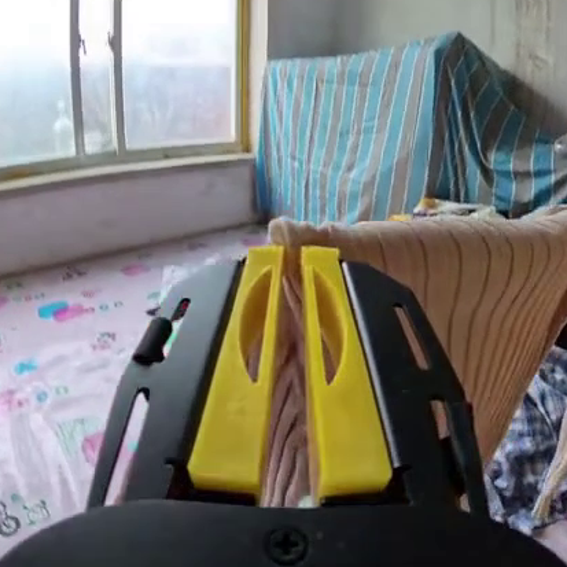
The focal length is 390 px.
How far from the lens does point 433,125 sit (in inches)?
59.55

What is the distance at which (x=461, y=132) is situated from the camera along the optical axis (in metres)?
1.48

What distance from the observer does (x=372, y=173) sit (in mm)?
1850

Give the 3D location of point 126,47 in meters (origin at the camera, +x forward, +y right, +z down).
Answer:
(2.195, -1.069, -1.592)

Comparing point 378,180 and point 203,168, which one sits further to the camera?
point 203,168

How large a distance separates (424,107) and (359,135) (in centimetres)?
43.2

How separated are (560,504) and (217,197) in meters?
2.60

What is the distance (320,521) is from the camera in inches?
2.08

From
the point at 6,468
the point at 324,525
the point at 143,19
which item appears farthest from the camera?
the point at 143,19

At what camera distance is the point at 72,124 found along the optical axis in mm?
2231

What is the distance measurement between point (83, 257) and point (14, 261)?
45.2 cm

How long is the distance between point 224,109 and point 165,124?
0.48 m

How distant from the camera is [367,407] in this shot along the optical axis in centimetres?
7.8

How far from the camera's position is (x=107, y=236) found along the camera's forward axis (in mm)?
2377

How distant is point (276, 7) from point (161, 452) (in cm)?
308.4

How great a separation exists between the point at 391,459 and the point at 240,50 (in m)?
3.12

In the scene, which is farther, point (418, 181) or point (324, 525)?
point (418, 181)

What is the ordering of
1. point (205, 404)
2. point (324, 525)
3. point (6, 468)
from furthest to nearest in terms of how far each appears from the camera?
point (6, 468), point (205, 404), point (324, 525)

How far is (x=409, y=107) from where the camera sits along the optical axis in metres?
1.59

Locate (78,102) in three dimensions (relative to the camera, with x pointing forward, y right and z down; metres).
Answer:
(2.182, -1.368, -1.190)

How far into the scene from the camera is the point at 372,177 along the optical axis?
1863 millimetres

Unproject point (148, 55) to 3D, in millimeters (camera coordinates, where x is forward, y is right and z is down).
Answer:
(2297, -938, -1571)

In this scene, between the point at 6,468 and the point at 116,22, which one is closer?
the point at 6,468
